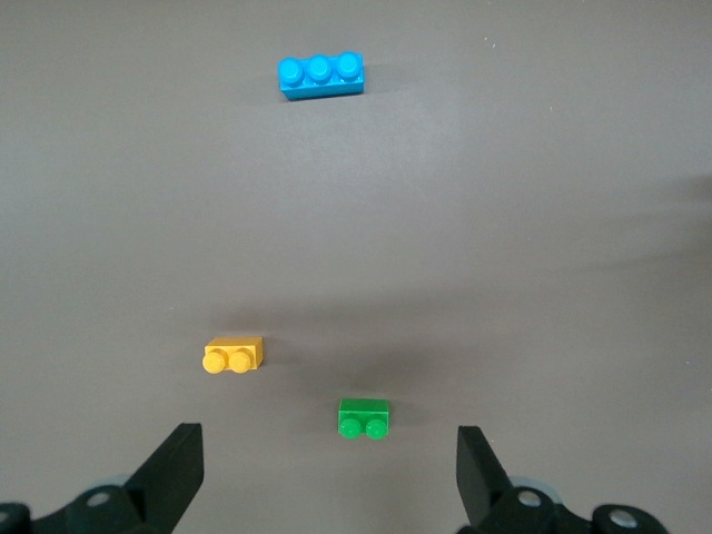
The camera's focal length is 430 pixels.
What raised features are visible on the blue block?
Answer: A row of round studs
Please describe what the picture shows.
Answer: The picture shows a blue, a yellow and a green toy building block lying apart on a plain grey surface, with two black gripper fingers visible at the bottom edge.
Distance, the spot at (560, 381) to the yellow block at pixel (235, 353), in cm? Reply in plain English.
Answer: Taking depth into account, the spot at (560, 381) and the yellow block at pixel (235, 353) are 42.2 cm apart.
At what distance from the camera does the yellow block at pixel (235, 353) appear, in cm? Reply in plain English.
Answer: From the viewpoint of this photo, the yellow block at pixel (235, 353) is 51.5 cm away.
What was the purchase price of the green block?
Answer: The price of the green block cannot be determined from the photo.
